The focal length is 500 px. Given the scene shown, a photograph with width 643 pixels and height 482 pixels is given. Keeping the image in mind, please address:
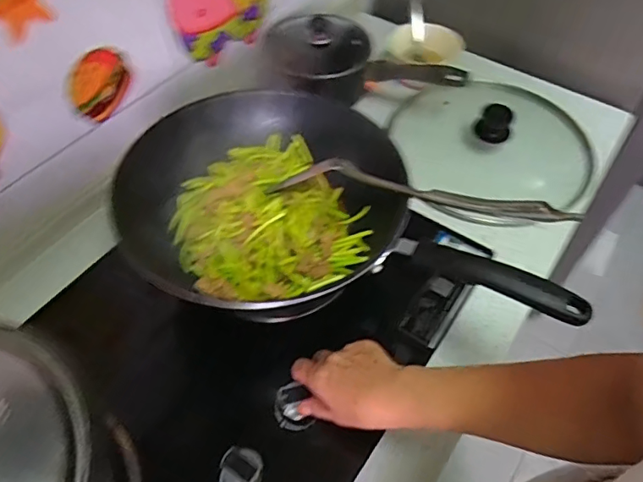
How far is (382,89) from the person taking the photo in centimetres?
87.4

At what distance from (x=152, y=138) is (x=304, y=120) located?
0.664 feet

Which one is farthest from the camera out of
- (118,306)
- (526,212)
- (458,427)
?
(118,306)

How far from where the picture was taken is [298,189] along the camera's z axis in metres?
0.617

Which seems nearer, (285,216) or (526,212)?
(526,212)

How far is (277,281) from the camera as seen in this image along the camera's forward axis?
54.1cm

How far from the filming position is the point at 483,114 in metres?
0.777

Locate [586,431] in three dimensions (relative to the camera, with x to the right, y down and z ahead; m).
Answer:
(0.198, 0.143, 0.372)

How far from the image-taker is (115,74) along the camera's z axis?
679 mm

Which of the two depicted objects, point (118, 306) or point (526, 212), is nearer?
point (526, 212)

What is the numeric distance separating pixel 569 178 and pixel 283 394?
58.6cm

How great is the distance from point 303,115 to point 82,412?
44.3 centimetres

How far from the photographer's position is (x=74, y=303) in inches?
31.54

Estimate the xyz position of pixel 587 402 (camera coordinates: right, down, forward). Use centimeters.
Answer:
(19.9, 12.1, 37.1)

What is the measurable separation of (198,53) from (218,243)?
0.359 metres

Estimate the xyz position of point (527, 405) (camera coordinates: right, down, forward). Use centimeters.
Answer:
(16.3, 13.0, 39.4)

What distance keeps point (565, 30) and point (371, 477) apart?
966 mm

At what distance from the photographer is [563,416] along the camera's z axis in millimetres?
380

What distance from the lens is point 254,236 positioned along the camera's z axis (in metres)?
0.571

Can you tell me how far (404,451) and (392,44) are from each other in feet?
2.414

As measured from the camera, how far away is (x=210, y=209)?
1.992 ft

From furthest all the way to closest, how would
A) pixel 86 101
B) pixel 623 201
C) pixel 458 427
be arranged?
pixel 623 201 > pixel 86 101 > pixel 458 427

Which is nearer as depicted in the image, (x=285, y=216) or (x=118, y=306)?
(x=285, y=216)
